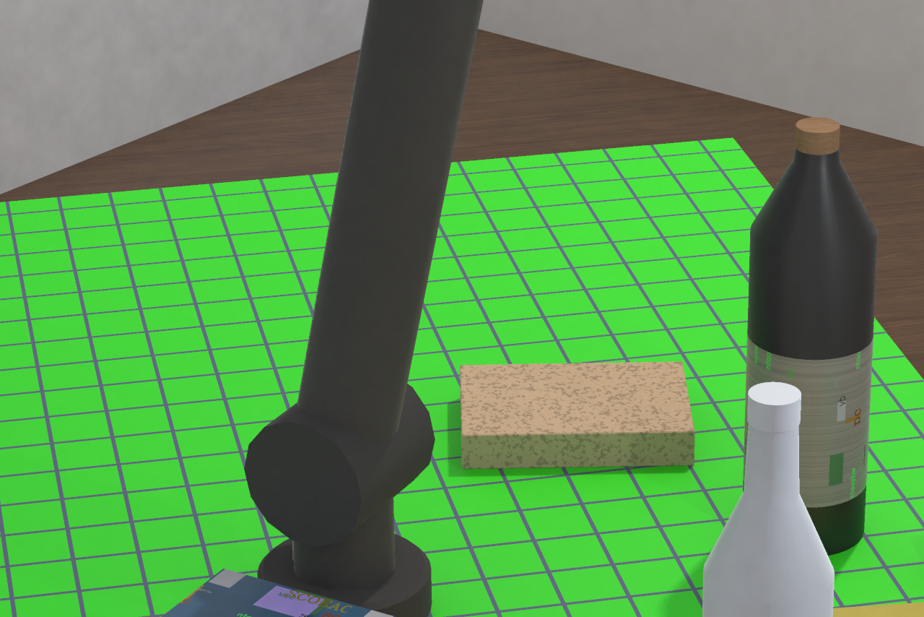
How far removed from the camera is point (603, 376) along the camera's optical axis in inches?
94.20

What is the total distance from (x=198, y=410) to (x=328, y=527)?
1.298 feet

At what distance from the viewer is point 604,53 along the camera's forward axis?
5478 mm

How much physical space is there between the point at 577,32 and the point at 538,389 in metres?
3.183

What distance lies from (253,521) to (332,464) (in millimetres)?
242

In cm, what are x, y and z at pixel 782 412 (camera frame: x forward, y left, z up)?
(173.2, -18.0, -5.8)

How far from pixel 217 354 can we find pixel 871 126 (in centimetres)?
280.9

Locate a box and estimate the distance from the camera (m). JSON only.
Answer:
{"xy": [575, 415], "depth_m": 2.331}

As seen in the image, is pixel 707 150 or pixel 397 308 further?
pixel 707 150

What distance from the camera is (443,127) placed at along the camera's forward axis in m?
1.924

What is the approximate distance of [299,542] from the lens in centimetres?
208.5

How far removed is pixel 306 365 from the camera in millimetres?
2030

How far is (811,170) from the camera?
209.4 cm

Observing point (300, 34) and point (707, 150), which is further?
point (300, 34)

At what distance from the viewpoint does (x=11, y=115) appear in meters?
4.931

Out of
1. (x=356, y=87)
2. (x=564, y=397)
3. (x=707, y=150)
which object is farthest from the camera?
(x=707, y=150)

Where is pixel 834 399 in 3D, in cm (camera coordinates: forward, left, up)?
(213.7, -25.9, -6.3)

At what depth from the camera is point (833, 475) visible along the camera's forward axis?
2162 millimetres
